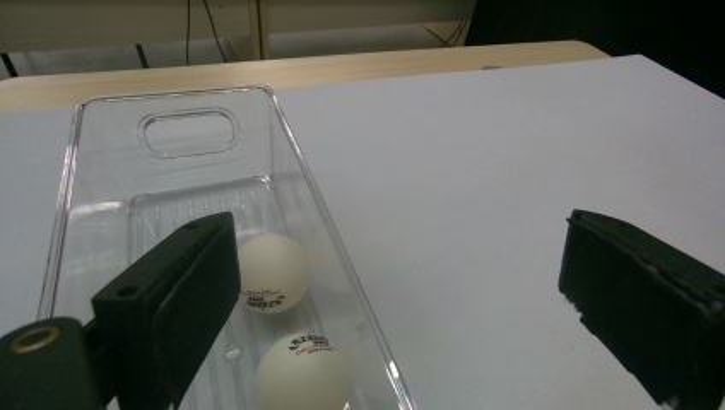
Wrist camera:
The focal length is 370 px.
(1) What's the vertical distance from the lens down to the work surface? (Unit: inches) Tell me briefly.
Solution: The camera is at 7.6 inches.
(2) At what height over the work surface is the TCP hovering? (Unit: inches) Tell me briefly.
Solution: The tips are 4.2 inches up.
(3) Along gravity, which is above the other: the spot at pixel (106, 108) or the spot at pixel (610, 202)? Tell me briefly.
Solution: It's the spot at pixel (106, 108).
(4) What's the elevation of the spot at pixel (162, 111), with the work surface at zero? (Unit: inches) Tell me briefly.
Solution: Its height is 2.4 inches.
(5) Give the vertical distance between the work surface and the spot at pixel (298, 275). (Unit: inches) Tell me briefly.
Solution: It's 1.4 inches up.
